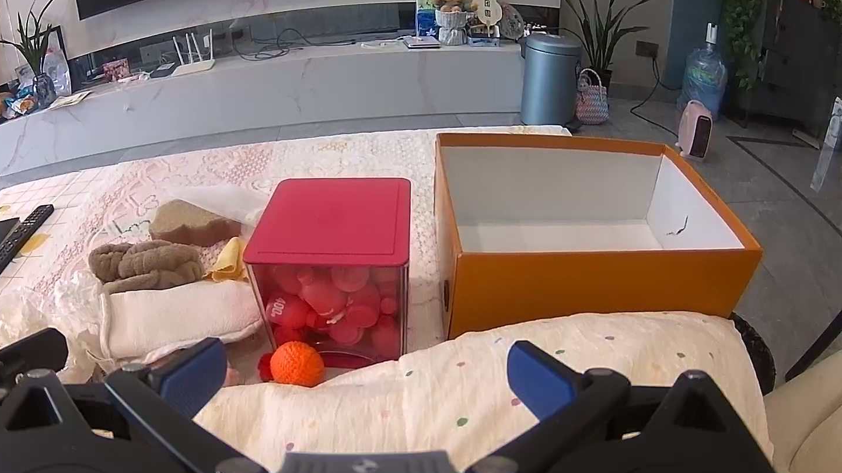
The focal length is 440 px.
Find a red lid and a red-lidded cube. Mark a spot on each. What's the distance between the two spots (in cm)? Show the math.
Red lid: at (315, 221), depth ≈ 33.2 cm
Red-lidded cube: at (328, 252), depth ≈ 30.1 cm
Gap across the image ≈ 2.6 cm
Depth gap = 33.2 - 30.1 = 3.1 cm
Distance = √(gap across the image² + depth gap²) = √(2.6² + 3.1²) = 4.0 cm
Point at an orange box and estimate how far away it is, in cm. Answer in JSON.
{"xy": [551, 226], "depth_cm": 50.3}
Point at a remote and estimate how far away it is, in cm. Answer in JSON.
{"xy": [23, 231], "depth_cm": 55.3}
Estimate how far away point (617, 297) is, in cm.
29.8
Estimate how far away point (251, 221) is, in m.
0.492
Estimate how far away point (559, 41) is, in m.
1.539
